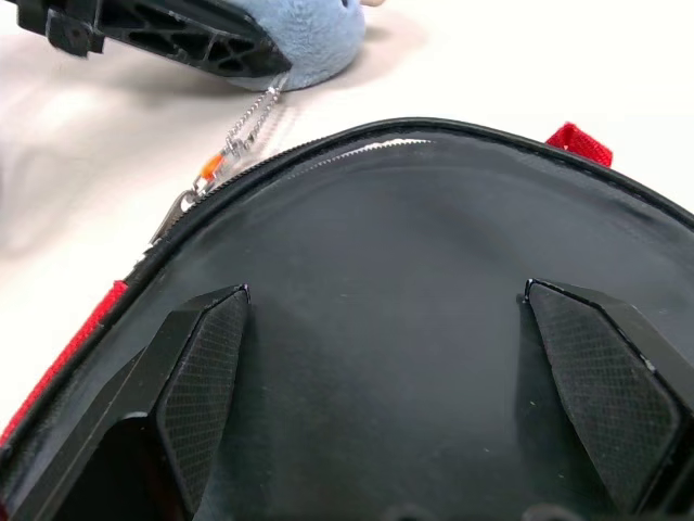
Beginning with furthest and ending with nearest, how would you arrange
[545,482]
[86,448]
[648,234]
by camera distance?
[648,234], [545,482], [86,448]

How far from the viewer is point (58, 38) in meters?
0.163

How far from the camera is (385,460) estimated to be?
0.087m

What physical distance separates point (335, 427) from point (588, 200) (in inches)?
3.79

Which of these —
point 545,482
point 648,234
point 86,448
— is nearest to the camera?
point 86,448

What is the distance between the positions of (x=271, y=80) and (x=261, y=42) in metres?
0.022

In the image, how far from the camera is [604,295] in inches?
3.19

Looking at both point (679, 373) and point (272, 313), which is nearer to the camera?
point (679, 373)

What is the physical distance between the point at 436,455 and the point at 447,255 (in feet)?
0.164

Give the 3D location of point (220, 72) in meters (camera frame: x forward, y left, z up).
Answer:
(0.175, 0.048, 0.077)

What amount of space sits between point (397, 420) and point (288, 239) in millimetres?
55

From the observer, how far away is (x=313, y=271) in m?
0.113

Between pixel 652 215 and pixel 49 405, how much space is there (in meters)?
0.158

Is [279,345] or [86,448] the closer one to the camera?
[86,448]

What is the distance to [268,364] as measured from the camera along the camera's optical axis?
99mm

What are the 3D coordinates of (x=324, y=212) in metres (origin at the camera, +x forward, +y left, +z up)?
(0.123, 0.004, 0.014)

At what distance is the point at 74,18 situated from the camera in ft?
0.508

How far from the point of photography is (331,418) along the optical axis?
0.093m

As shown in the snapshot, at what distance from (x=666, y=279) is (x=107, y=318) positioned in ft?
0.465

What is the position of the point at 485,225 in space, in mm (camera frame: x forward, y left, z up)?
(120, -41, 10)

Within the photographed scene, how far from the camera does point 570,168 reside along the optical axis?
13.0cm

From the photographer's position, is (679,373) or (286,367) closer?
(679,373)

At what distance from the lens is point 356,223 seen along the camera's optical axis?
0.121 metres
